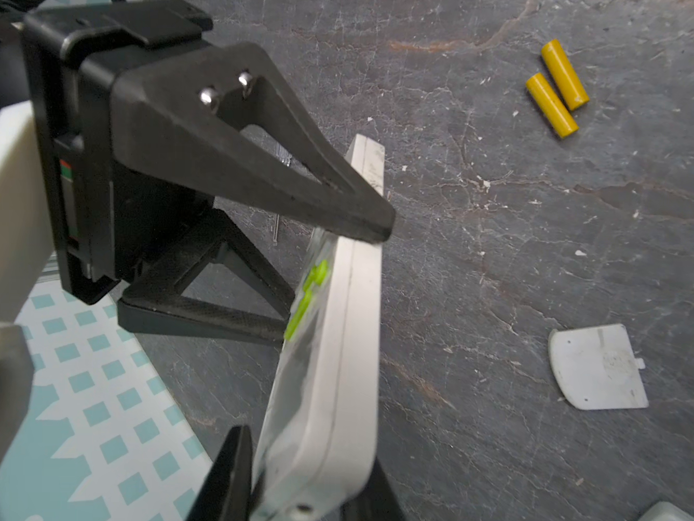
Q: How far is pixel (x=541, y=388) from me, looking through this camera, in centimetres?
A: 27.7 centimetres
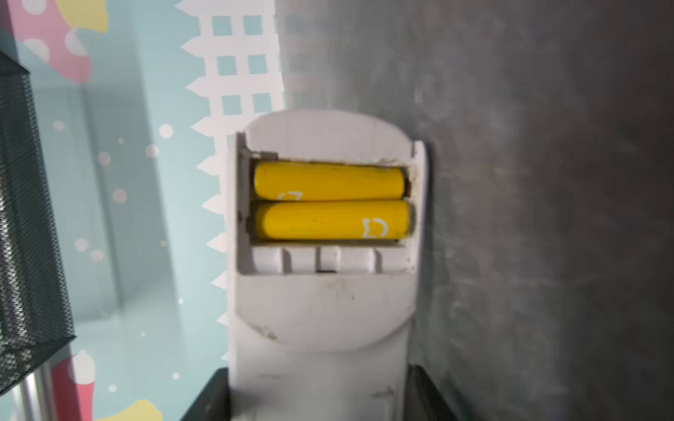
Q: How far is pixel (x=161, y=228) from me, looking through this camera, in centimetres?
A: 44.7 centimetres
